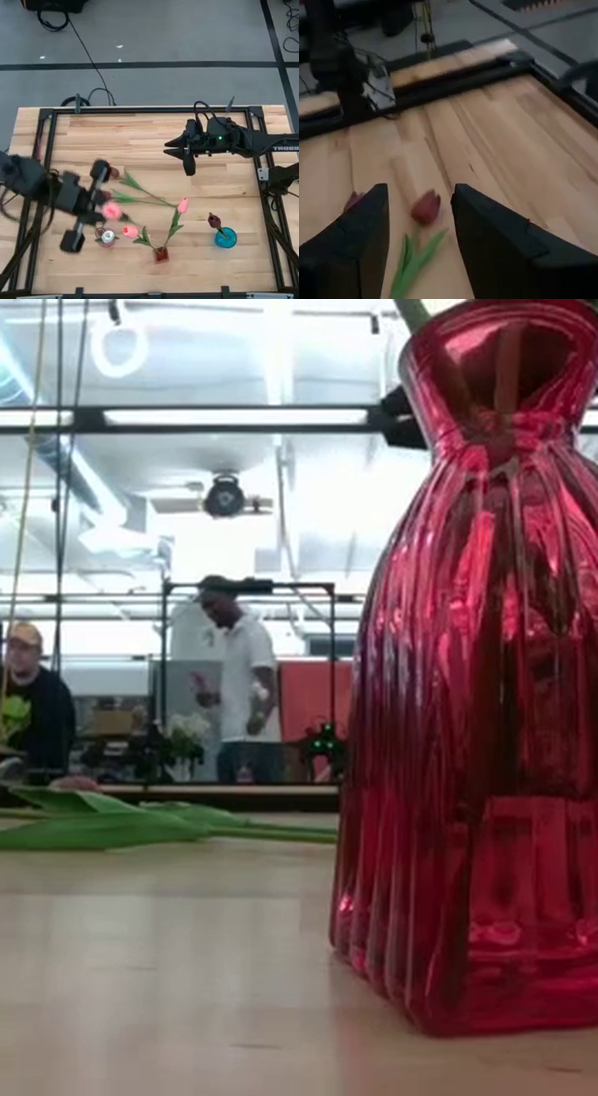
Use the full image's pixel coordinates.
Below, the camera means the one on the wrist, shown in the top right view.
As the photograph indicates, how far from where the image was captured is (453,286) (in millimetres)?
338

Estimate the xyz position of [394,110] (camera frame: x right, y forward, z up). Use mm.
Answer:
(-109, 601, 78)

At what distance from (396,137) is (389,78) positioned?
0.547 feet

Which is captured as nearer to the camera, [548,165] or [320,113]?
[548,165]

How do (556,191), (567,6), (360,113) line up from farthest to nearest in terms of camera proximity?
(567,6) > (360,113) > (556,191)

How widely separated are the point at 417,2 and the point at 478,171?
64.8 centimetres

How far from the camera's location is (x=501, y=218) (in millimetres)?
81

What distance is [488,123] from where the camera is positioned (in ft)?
1.78

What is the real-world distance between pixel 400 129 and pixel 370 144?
2.48 inches

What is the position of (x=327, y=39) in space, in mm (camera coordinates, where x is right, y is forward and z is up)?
(-209, 495, 191)

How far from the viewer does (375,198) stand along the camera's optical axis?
8.7 cm

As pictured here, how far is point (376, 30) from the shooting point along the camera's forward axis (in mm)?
3284

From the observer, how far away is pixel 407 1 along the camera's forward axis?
34.37 inches

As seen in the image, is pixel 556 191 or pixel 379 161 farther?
pixel 379 161

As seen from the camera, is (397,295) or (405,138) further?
(405,138)

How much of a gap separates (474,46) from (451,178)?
2413mm

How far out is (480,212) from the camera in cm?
8.4

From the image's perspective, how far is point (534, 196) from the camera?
1.374 ft

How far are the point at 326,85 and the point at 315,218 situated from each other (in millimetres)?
249

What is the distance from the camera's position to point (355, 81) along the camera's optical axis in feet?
1.82

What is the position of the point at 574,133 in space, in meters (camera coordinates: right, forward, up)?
(0.189, 0.501, 0.025)

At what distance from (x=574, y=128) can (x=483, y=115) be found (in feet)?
0.47

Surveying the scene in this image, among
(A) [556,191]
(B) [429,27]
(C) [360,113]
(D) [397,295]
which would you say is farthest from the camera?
(B) [429,27]
